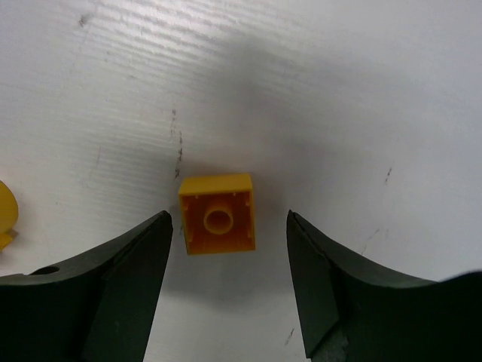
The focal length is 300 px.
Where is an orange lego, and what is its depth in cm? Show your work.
Location: (216, 203)
Endpoints: (214, 175), (219, 252)
Size in pixels = sqrt((219 - 214)^2 + (252 - 175)^2) = 77 px
Actual size ≈ 3.6 cm
Depth = focal length * actual size / size in pixels = 300 * 3.6 / 77 = 14.0 cm
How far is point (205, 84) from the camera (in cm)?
13.1
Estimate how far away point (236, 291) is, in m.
0.17
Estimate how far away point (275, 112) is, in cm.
13.7
